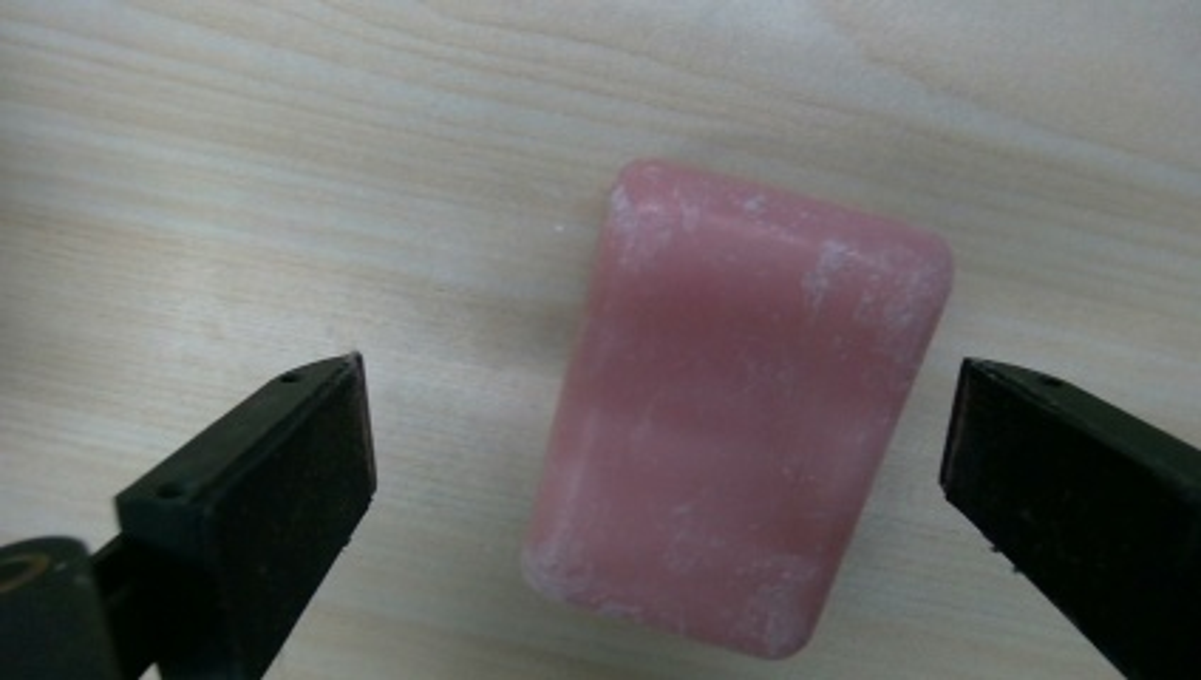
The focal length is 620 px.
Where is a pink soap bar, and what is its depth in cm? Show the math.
Pixel: (735, 406)
Edge pixels: (672, 630), (794, 193)
Apparent span = √((794 − 672)² + (630 − 193)²) = 454 px
Physical span ≈ 7.3 cm
Distance = focal length × physical span ÷ apparent span = 620 × 7.3 ÷ 454 = 10.0 cm
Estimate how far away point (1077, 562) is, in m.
0.07
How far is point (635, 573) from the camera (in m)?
0.10
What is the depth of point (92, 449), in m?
0.14
